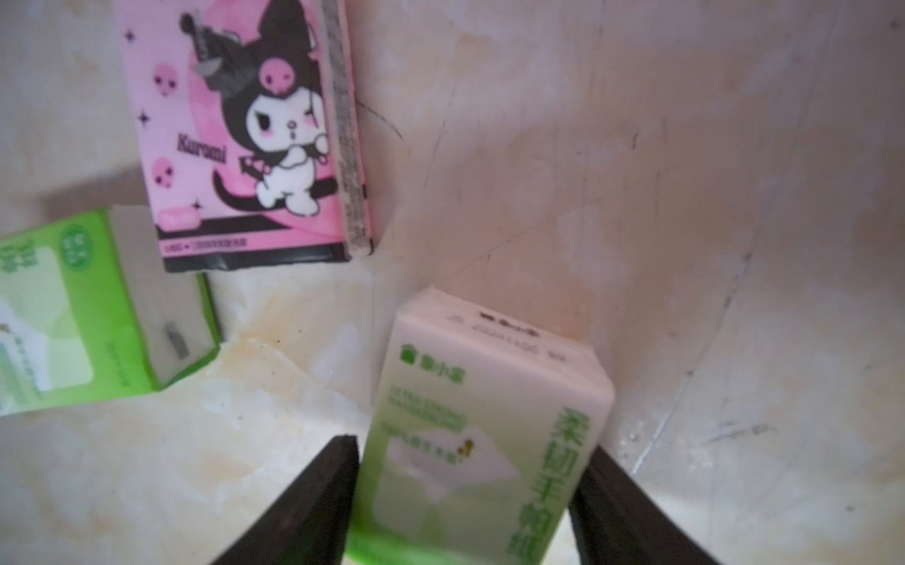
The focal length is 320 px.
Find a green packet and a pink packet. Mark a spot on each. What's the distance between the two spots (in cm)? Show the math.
Green packet: at (108, 326), depth ≈ 9.2 cm
Pink packet: at (240, 69), depth ≈ 7.3 cm
Difference across the image ≈ 7.7 cm
Depth difference = 9.2 - 7.3 = 1.9 cm
Distance = √(difference across the image² + depth difference²) = √(7.7² + 1.9²) = 7.9 cm
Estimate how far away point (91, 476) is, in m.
0.143
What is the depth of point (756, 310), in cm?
8.5
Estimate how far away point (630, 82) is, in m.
0.082
